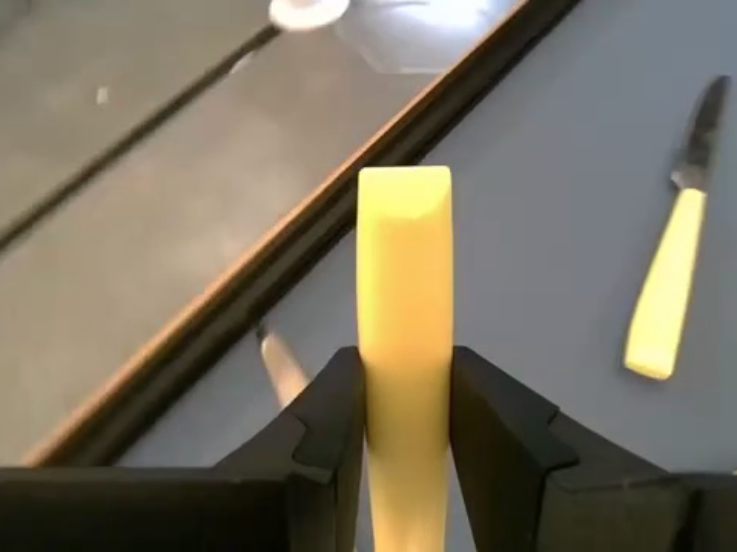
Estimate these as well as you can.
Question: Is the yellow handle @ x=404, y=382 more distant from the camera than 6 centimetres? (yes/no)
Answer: yes

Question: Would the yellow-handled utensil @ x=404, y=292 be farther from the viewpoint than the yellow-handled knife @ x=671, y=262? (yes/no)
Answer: no

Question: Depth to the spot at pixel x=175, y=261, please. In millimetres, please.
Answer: The camera is 1311 millimetres from the spot at pixel x=175, y=261.

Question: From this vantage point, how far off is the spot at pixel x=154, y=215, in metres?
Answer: Looks like 1.405 metres.

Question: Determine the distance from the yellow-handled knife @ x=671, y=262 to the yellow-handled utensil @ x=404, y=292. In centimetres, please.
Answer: Looks like 20.1 centimetres.

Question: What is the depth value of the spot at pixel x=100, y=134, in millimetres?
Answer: About 1614 millimetres from the camera.

